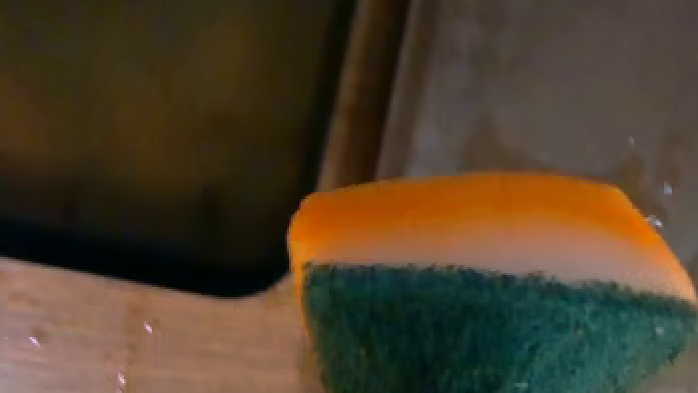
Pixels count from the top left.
Question: For this image, determine the depth of point [29, 89]. Answer in cm.
Answer: roughly 25.8 cm

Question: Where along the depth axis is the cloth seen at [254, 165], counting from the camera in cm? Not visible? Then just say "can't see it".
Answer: can't see it

Question: what is distance of point [7, 3] to the camera
Answer in cm.
Answer: roughly 25.5 cm

Question: Check whether the camera can see a sponge. (yes/no)
Answer: yes

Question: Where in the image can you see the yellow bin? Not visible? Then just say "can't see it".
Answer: can't see it

